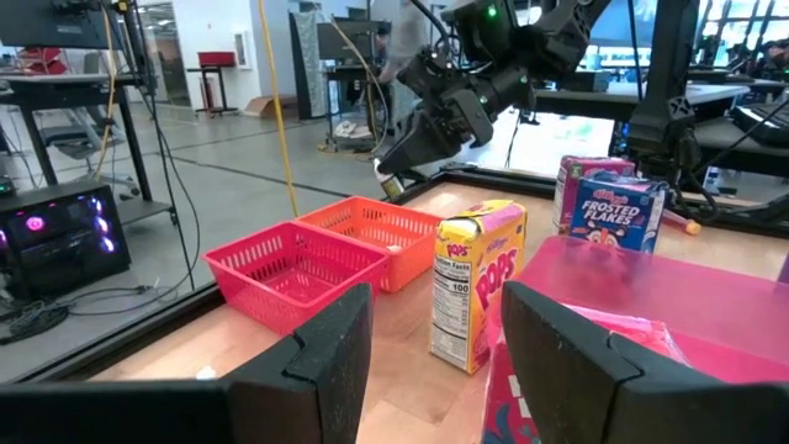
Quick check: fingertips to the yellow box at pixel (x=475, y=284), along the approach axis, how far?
158 mm or so.
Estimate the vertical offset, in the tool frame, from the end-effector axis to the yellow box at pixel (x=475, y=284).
Move 81 mm down.
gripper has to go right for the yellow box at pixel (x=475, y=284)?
yes
